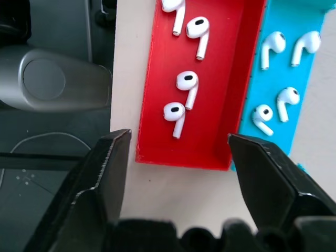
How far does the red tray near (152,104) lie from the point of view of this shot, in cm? 17.0 cm.
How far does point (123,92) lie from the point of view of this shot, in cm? 16.7 cm.
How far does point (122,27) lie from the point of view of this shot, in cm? 15.9 cm.
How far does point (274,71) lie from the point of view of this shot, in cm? 17.9 cm.
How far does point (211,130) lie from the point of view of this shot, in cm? 18.1 cm.
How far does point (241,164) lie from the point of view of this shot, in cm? 9.1 cm.
